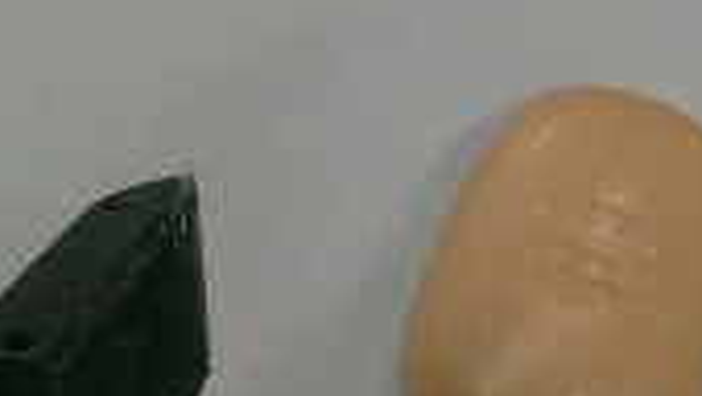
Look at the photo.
Which is further into the scene, the surface at (675, 51) or the soap bar at (576, 294)?
Answer: the surface at (675, 51)
Would you say the surface at (613, 381) lies more than 11 cm from where the camera is?
Answer: yes
Estimate the distance between the camera and the surface at (646, 360).
Answer: 15.7 cm
Tell me the distance between the camera and the surface at (117, 377).
Answer: 7.9 cm
distance camera the surface at (369, 212)
Answer: 20.2 cm
Distance, the surface at (117, 377) to the soap bar at (576, 294)?
Answer: 10.5 cm
How far away does the surface at (311, 175) sit from the point where this was shot?
Answer: 20.8 cm
depth from camera for the surface at (695, 84)
Answer: 21.7 cm
